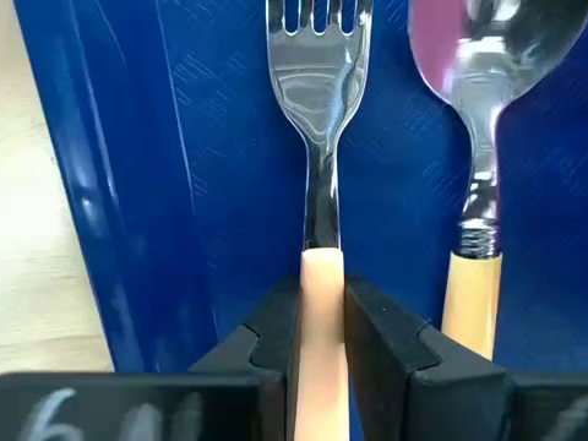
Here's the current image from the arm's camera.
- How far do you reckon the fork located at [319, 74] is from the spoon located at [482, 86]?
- Around 1.5 inches
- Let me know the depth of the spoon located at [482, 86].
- Around 3.6 inches
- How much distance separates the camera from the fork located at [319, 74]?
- Around 3.5 inches
